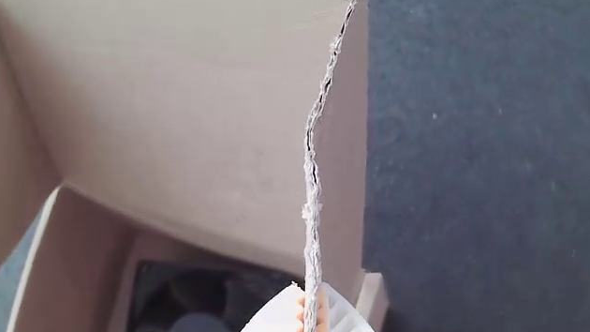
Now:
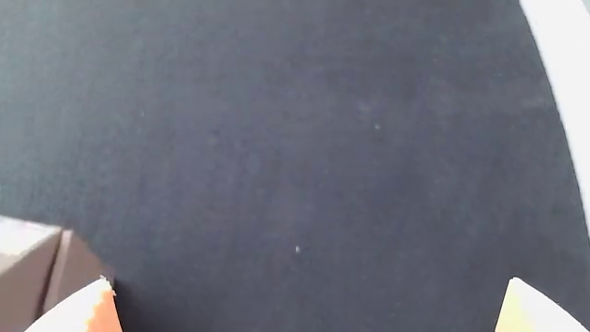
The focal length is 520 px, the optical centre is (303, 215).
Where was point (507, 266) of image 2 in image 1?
out of view
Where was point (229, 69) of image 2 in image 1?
[540, 66]
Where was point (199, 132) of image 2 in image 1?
[511, 144]
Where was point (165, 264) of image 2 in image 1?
[458, 318]
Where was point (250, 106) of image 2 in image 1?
[567, 122]
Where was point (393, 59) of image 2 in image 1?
out of view
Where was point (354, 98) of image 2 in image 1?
out of view
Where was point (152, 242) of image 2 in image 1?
[445, 286]
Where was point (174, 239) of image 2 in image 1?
[474, 287]
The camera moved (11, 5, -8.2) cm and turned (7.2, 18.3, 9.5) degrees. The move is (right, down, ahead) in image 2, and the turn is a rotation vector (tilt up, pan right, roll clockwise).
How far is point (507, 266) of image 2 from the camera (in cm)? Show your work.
Same point in image 1: out of view, so can't triangulate
Depth by eye ≈ 37.0 cm
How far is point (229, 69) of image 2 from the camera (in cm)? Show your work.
Same point in image 1: (540, 66)
Lens distortion: too large to triangulate
Depth by eye ≈ 44.8 cm
